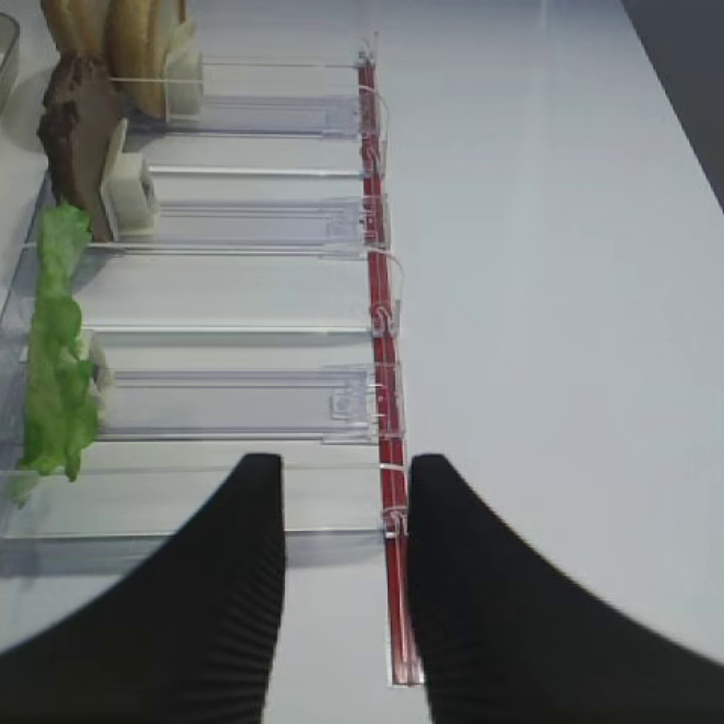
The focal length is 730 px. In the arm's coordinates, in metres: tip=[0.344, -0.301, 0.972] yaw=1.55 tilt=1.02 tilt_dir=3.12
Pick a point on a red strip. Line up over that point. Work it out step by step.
Red strip: at (404, 662)
Where the gripper would land: (346, 704)
Offset right in the image ≈ 0.022 m
Offset up in the image ≈ 0.014 m
Image right, in the arm's axes = (cos(yaw), sin(yaw)) = (cos(1.55), sin(1.55)) = (0.021, 1.000)
Image up, in the arm's axes = (-sin(yaw), cos(yaw)) = (-1.000, 0.021)
Move = offset right * image right + offset up * image up = 0.022 * (0.021, 1.000) + 0.014 * (-1.000, 0.021) = (-0.014, 0.022) m
New position = tip + move = (0.344, -0.301) + (-0.014, 0.022) = (0.330, -0.279) m
Length of the move = sqrt((-0.014)^2 + 0.022^2) = 0.026 m
Lined up before the move (within 0.02 m)? 0.026 >= 0.02, so no
